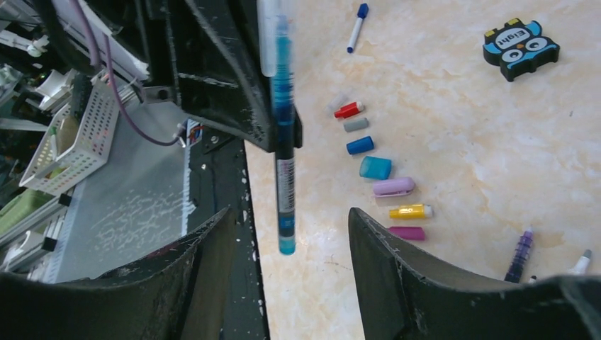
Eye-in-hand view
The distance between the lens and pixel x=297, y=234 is 37.5 cm.
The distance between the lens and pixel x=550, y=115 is 29.2 cm.
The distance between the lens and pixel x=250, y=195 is 45.0 cm.
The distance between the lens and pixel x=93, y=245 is 59.3 cm.
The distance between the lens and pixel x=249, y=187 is 46.2 cm.
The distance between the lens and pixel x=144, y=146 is 68.9 cm.
